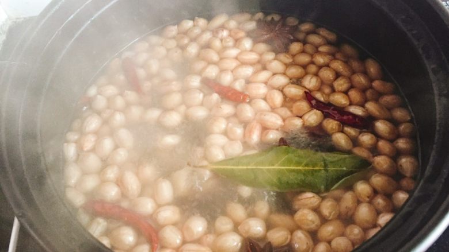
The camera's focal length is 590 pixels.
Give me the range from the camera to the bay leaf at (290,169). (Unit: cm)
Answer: 32.7
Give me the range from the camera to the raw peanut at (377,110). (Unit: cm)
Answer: 35.9
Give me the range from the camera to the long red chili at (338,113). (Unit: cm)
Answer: 35.9
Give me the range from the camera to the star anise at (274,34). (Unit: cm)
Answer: 40.5
